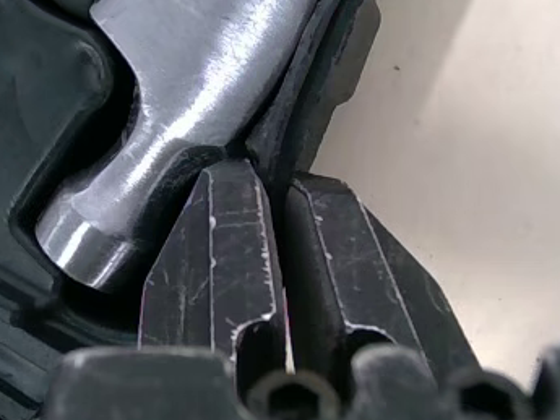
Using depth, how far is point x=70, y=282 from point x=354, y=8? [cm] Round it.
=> Point x=354, y=8 lies at a distance from point x=70, y=282 of about 7 cm.
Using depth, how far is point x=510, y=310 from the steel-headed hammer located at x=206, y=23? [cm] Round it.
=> The steel-headed hammer located at x=206, y=23 lies at a distance from point x=510, y=310 of about 7 cm.
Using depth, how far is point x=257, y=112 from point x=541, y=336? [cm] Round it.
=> Point x=541, y=336 lies at a distance from point x=257, y=112 of about 6 cm.
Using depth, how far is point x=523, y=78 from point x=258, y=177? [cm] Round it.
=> Point x=258, y=177 lies at a distance from point x=523, y=78 of about 5 cm.
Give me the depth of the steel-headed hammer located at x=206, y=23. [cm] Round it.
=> From the viewpoint of this photo, the steel-headed hammer located at x=206, y=23 is 10 cm away.
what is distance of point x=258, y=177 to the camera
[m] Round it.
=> Point x=258, y=177 lies at roughly 0.10 m from the camera.
